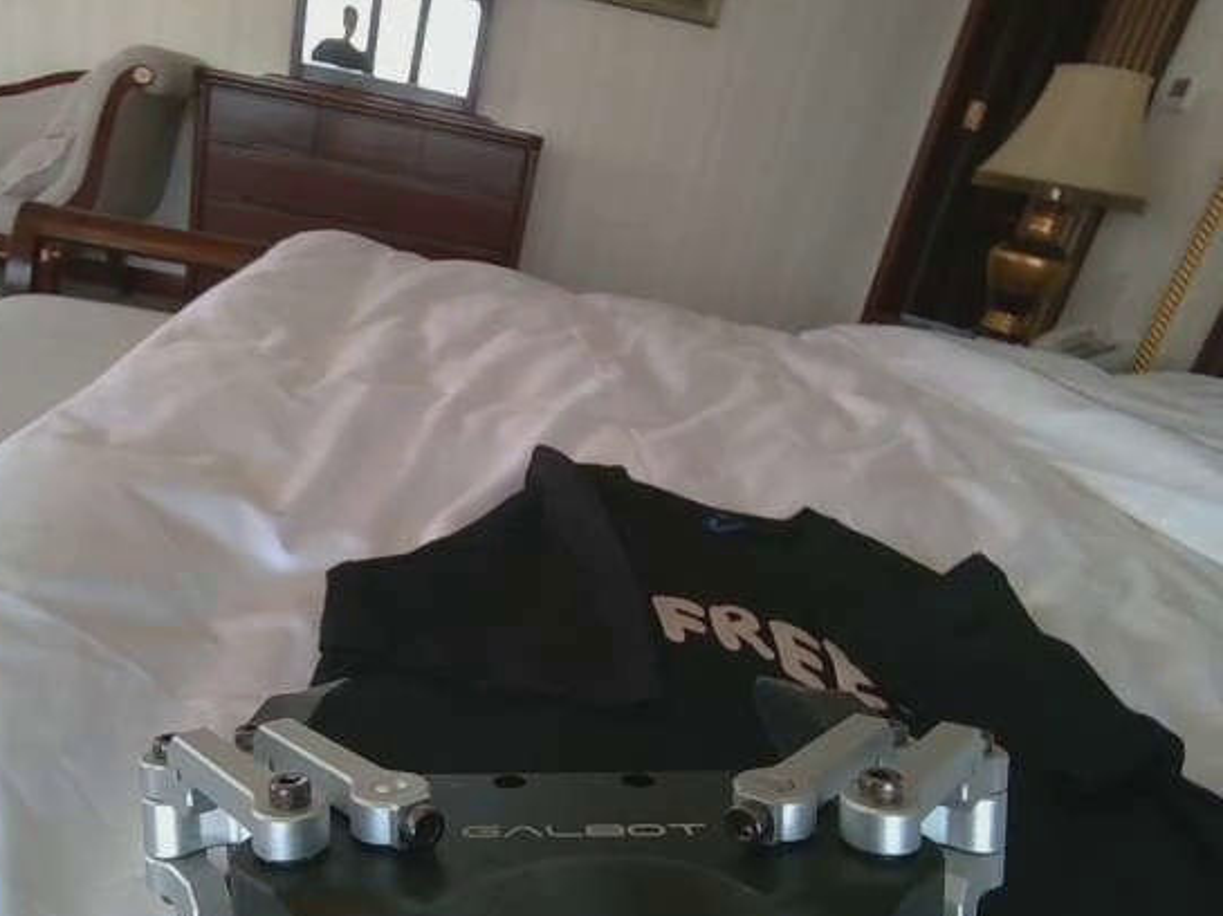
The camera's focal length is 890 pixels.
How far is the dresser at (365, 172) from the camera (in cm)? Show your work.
Real span ≈ 114.5 cm
Edge pixels: (195, 151), (531, 193)
Apparent span = √((531 − 195)² + (193 − 151)²) = 339 px
Distance from the camera = focal length × real span / apparent span = 890 × 114.5 / 339 = 300.6 cm
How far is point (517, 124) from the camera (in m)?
3.469
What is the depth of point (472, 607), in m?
0.484
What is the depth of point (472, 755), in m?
0.383
